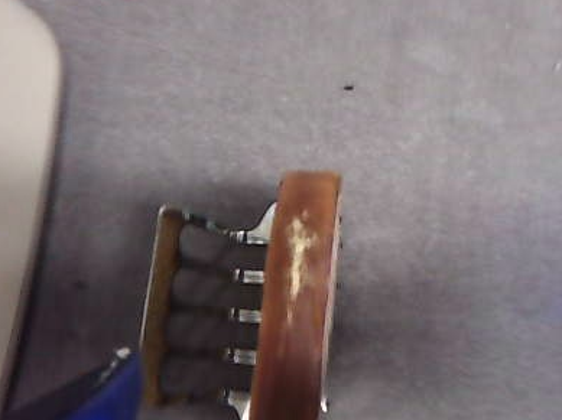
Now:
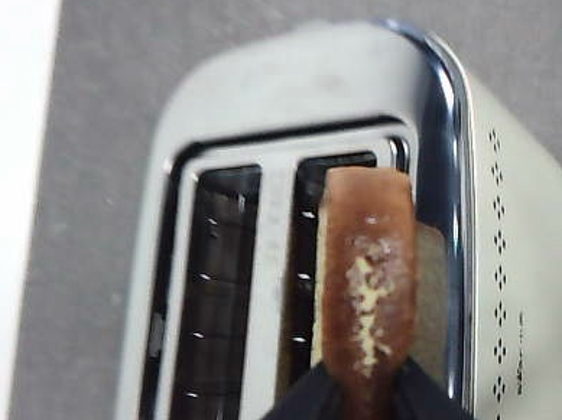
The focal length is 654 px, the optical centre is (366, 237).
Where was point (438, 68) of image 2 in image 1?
out of view
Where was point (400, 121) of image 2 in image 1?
out of view
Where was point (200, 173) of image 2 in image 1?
out of view
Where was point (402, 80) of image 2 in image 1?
out of view
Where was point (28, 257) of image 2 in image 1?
out of view
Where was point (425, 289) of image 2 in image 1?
out of view
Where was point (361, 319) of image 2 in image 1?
moved
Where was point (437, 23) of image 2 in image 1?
out of view
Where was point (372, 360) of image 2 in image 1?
moved
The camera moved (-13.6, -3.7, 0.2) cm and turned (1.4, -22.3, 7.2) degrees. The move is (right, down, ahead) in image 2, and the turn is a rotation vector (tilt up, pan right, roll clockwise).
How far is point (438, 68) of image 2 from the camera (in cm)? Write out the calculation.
In image 1: out of view, so can't triangulate
Depth ≈ 23.4 cm
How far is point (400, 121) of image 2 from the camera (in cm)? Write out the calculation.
In image 1: out of view, so can't triangulate
Depth ≈ 23.7 cm
